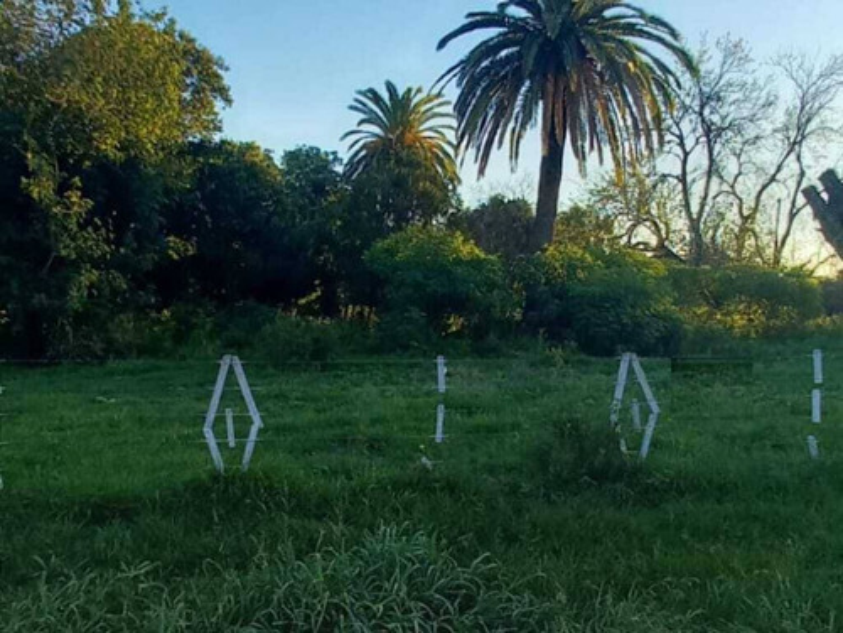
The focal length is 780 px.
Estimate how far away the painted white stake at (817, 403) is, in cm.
723.8
